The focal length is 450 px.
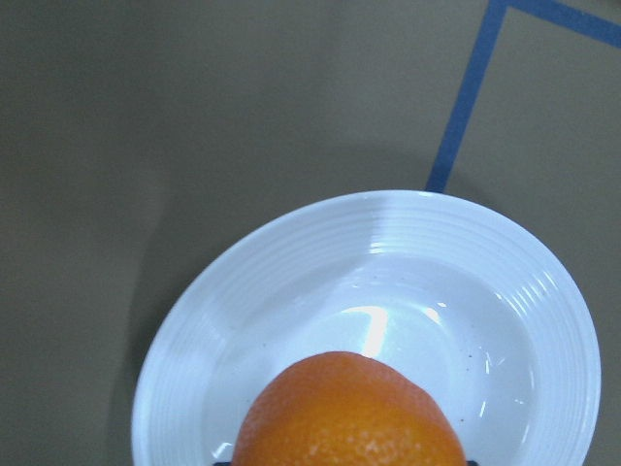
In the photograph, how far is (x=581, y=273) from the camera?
9.60 inches

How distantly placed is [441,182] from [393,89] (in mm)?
51

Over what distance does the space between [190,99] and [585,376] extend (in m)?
0.226

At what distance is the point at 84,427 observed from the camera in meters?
0.224

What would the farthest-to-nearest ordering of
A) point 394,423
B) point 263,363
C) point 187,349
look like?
point 263,363 → point 187,349 → point 394,423

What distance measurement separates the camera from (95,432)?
0.225 m

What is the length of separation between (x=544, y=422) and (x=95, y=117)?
0.843 ft

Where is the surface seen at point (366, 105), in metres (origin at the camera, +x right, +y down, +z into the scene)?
(0.026, -0.061, 0.212)

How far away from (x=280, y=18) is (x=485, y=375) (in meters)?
0.200

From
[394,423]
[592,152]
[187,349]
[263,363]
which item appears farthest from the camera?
[592,152]

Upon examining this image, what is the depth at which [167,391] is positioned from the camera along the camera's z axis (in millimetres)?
188

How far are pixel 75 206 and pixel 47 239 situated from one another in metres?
0.020

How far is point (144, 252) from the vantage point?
211mm

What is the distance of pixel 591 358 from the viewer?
0.214m

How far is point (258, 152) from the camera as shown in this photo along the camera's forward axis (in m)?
0.210

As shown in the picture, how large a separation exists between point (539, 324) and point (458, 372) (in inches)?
1.93

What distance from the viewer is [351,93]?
0.691 ft

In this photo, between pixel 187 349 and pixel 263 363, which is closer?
pixel 187 349

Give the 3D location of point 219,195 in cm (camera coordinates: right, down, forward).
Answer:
(-4.3, -1.9, 21.1)

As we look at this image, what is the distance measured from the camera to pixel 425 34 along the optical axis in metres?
0.210

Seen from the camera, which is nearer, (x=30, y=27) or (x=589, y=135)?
(x=30, y=27)

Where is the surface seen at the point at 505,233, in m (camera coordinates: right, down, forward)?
(0.084, -0.001, 0.197)
